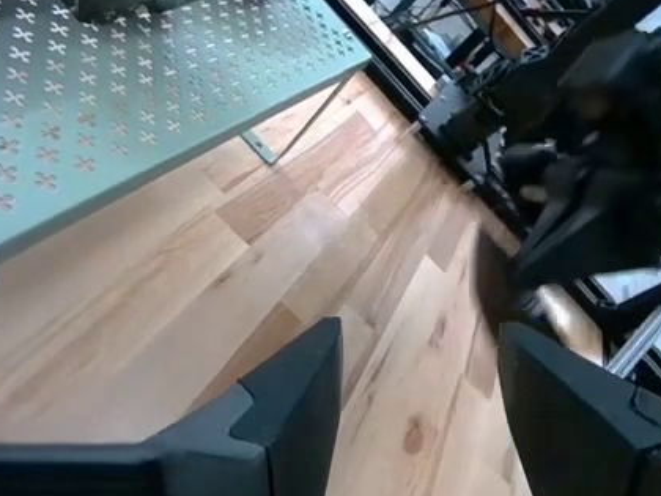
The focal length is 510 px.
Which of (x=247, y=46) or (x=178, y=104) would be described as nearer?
(x=178, y=104)

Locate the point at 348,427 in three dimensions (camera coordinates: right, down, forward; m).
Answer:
(0.014, 0.132, 0.371)

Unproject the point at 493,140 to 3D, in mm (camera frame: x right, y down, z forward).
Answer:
(233, -153, 711)

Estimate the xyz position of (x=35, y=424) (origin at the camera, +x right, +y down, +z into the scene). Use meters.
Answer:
(-0.144, 0.087, 0.264)

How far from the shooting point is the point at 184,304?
0.347m

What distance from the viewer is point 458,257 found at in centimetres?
59.1

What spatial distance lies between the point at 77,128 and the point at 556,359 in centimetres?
18.7

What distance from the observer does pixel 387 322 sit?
0.458 meters

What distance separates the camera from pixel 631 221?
0.822 feet

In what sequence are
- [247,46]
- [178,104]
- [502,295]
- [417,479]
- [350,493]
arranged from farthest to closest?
[502,295] → [417,479] → [350,493] → [247,46] → [178,104]

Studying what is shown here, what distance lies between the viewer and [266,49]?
0.308 meters

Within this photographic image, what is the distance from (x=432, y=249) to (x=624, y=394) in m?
0.503

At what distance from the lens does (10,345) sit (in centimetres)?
27.6

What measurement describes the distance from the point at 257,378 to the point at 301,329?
1.050 feet

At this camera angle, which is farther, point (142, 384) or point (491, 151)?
point (491, 151)

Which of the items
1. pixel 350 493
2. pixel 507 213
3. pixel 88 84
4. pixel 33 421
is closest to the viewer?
pixel 88 84

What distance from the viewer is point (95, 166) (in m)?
0.195

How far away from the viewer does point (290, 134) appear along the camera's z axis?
515 millimetres

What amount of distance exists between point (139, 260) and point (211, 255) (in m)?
0.053

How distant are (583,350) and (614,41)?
0.505 metres

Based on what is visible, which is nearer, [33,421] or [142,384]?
[33,421]

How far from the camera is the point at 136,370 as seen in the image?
30.6 centimetres
